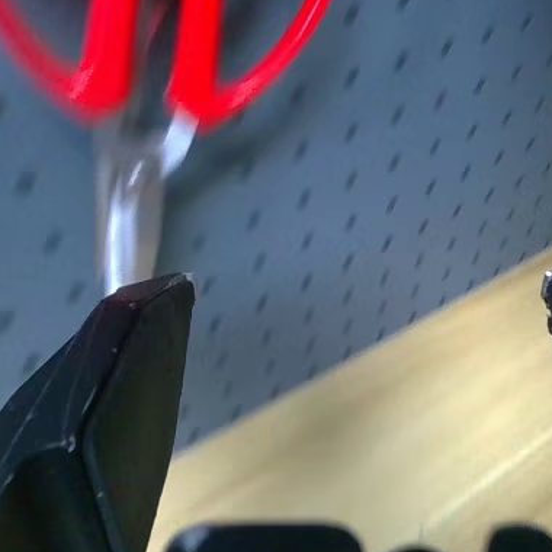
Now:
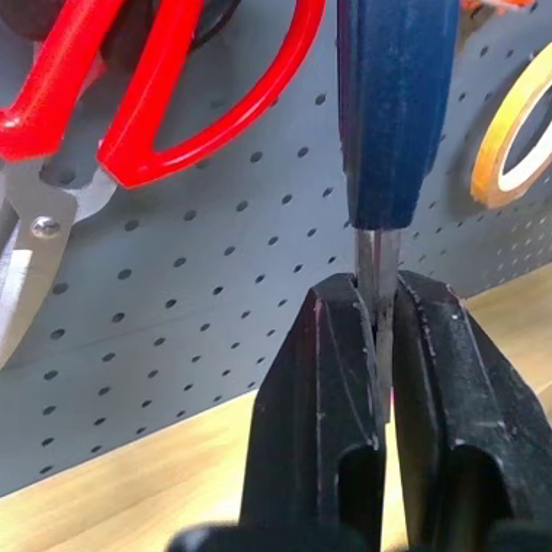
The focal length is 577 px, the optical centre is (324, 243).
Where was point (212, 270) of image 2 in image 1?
[340, 201]
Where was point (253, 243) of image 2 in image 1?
[374, 167]
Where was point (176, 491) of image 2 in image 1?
[354, 422]
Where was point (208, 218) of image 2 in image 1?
[321, 148]
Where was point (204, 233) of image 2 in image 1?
[321, 163]
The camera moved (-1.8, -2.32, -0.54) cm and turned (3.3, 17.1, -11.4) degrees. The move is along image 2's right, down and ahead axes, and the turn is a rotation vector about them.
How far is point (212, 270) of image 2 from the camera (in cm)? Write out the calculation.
Same point in image 1: (340, 201)
Lens distortion: small
With the camera's turn undone = (340, 201) rotated by (-3.3, -17.1, 11.4) degrees = (170, 220)
Parallax in y = 220 − 270 = -50 px
Pixels from centre = 220 − 243 = -23 px
Depth = (focal length × move down − pixels from centre × move ahead) ÷ parallax = (577 × (-2.32) − (-23) × (-0.54)) ÷ (-50) = (-1338.64 − 12.42) ÷ (-50) = -1351.06 ÷ (-50) = 27.0 cm
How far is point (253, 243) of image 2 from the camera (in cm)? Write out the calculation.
Same point in image 1: (374, 167)
Lens distortion: small
With the camera's turn undone = (374, 167) rotated by (-3.3, -17.1, 11.4) degrees = (212, 194)
Parallax in y = 194 − 243 = -49 px
Pixels from centre = 194 − 243 = -49 px
Depth = (focal length × move down − pixels from centre × move ahead) ÷ parallax = (577 × (-2.32) − (-49) × (-0.54)) ÷ (-49) = (-1338.64 − 26.46) ÷ (-49) = -1365.1 ÷ (-49) = 27.9 cm
